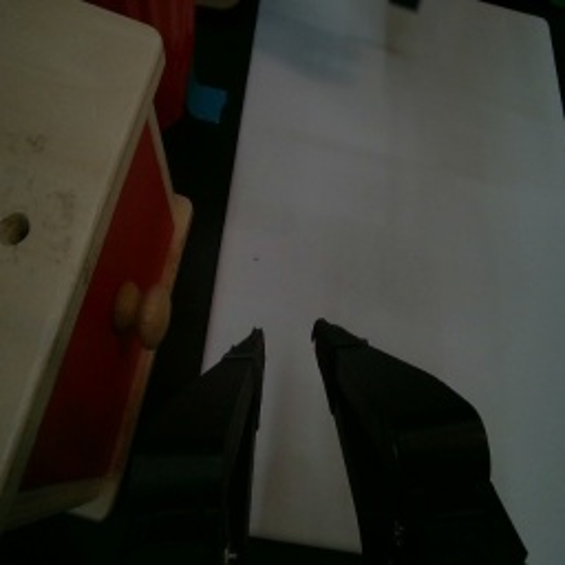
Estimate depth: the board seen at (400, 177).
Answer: 9.1 in, roughly.
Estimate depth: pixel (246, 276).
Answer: 7.9 in, roughly.
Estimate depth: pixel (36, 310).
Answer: 3.6 in, roughly.
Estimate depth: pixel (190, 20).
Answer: 7.2 in, roughly.
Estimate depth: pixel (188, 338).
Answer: 7.4 in, roughly.
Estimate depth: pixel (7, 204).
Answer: 3.8 in, roughly.
